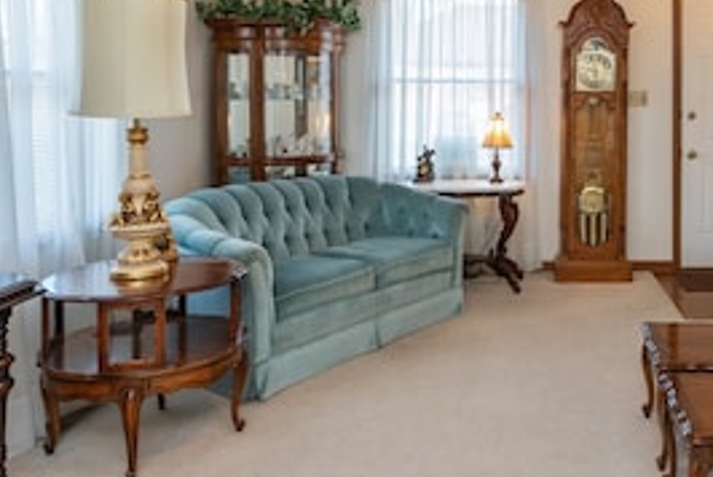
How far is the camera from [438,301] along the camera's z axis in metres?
4.75

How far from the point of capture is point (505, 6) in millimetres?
5434

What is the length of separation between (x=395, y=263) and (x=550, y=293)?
1.37m

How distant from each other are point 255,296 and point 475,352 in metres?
1.25

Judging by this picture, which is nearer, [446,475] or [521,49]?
[446,475]

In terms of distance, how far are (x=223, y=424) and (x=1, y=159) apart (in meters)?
1.36

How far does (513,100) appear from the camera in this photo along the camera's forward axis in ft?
18.1

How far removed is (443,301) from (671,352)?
2055 millimetres

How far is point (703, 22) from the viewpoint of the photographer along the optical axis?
5.19 metres

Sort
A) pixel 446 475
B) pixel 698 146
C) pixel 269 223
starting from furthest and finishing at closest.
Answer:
pixel 698 146 → pixel 269 223 → pixel 446 475

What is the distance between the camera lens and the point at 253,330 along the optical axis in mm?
3718

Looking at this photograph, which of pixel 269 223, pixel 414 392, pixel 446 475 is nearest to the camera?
pixel 446 475

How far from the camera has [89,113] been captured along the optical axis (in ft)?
10.3

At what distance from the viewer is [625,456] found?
9.67 ft

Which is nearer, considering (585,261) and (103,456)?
(103,456)

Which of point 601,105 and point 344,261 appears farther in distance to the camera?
point 601,105

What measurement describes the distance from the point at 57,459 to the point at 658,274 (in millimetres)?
3925

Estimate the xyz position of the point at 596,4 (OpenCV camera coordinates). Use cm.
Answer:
(169, -166, 518)

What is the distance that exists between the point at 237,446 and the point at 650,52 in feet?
12.6

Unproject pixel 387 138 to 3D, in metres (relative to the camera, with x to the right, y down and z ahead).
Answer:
(0.24, -0.73, 5.70)

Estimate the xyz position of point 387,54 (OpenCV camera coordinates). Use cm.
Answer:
(23, -133, 563)

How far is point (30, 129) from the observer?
138 inches

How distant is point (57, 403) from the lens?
3446mm
